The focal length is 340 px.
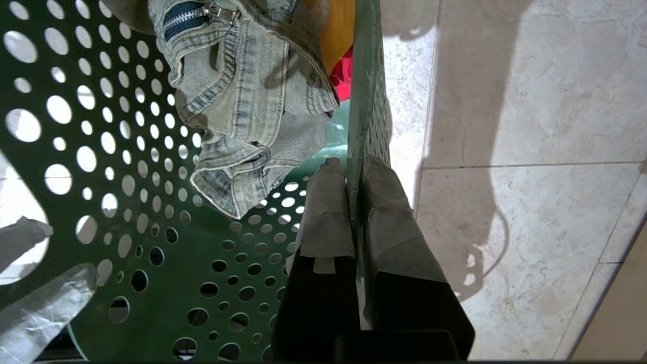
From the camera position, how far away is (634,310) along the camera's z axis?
1.965 ft

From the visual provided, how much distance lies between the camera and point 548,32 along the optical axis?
1.411ft

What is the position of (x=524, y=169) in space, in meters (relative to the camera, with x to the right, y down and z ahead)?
(0.321, -0.019, 0.527)

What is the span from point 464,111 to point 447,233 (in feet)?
0.72

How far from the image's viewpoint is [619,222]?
575 millimetres

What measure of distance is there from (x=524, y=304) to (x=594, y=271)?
0.464 feet

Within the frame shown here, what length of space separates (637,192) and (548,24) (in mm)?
339

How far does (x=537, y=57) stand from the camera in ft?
1.46

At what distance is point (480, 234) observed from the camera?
1.939ft

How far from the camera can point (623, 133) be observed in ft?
1.62

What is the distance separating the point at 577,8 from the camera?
0.42m

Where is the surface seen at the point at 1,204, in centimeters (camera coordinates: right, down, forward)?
(-50.3, 3.6, 51.8)

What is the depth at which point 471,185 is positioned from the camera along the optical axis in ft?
1.78

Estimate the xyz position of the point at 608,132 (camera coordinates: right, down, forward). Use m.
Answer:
(0.429, -0.075, 0.494)

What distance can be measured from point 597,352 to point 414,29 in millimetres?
752

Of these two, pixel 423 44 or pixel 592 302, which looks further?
pixel 592 302

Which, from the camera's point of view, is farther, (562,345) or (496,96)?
(562,345)

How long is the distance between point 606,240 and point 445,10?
1.683 feet

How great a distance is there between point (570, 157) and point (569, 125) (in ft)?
0.18

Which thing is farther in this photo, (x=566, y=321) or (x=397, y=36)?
(x=566, y=321)

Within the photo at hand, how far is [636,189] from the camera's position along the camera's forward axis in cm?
54.2
